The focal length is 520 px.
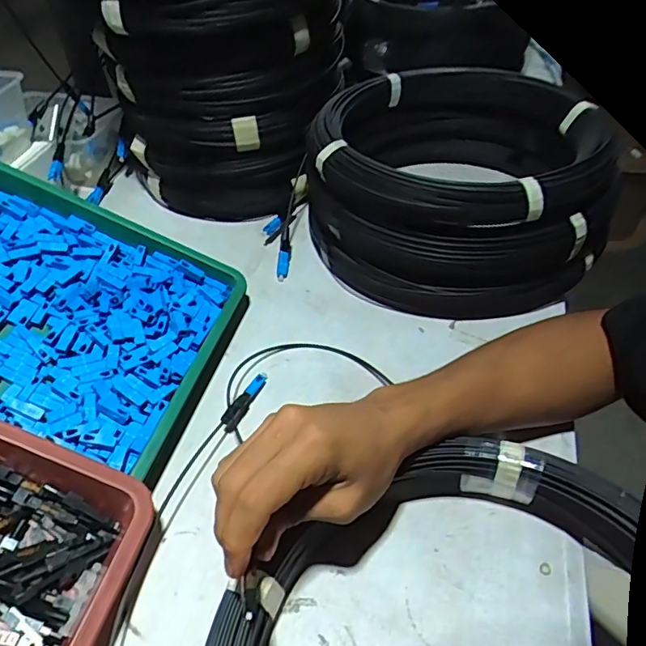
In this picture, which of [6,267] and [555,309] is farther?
[555,309]

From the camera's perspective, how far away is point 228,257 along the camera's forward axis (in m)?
0.60

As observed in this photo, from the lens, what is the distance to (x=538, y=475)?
33.1 cm

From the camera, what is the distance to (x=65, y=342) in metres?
0.43

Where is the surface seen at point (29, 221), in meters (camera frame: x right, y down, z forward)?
(-0.276, -0.095, 0.488)

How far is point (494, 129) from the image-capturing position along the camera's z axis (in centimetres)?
62.1

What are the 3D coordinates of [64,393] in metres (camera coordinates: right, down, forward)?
(-0.201, 0.054, 0.404)

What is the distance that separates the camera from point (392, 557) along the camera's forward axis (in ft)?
1.13

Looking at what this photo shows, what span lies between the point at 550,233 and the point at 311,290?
0.748ft

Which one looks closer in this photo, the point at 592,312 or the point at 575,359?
the point at 575,359

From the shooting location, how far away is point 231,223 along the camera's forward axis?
0.62 meters

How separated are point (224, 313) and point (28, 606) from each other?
262mm

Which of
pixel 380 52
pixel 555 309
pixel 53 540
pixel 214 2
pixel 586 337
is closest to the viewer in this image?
pixel 53 540

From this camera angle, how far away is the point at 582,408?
38.4 cm

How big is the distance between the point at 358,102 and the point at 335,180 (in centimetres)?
16.4

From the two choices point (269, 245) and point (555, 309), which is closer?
point (555, 309)

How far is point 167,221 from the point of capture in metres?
0.64

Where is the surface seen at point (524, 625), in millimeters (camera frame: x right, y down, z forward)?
(120, 181, 311)

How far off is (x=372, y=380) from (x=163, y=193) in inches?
14.16

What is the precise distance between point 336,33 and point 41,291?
1.353 ft

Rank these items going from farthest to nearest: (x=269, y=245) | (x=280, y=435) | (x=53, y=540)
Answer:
1. (x=269, y=245)
2. (x=53, y=540)
3. (x=280, y=435)

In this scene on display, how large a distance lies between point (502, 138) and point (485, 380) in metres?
0.40

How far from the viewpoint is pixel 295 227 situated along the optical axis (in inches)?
24.64
